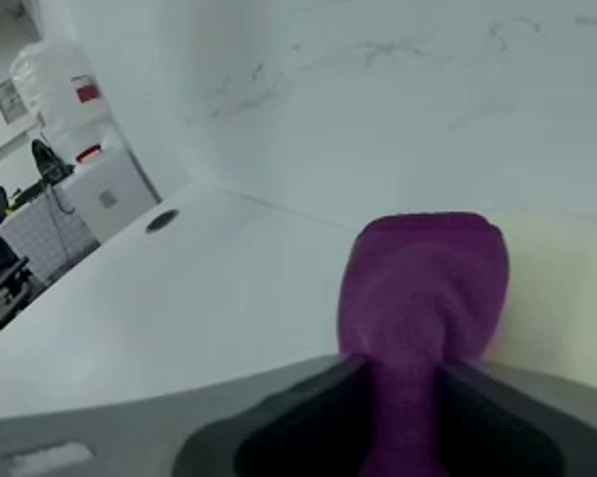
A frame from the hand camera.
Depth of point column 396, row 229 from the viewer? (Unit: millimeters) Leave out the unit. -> 133
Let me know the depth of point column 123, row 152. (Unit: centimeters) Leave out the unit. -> 127.0
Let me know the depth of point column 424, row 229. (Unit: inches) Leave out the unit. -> 5.0
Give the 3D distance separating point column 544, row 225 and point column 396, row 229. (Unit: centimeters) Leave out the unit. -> 10.6
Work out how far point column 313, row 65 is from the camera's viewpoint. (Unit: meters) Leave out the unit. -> 0.228
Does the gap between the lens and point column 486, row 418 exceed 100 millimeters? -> no
